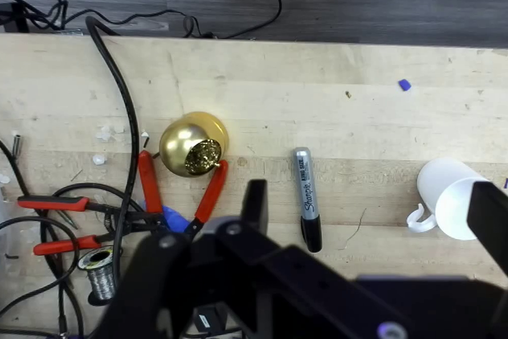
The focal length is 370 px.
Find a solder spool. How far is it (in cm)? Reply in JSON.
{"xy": [100, 272], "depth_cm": 45.5}
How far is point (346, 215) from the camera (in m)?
0.489
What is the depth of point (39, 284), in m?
0.509
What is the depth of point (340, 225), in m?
0.494
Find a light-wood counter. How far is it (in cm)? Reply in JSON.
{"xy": [328, 109], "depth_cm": 44.4}
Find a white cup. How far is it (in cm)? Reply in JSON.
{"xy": [442, 180], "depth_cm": 40.3}
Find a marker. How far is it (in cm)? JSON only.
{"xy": [307, 191], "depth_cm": 45.6}
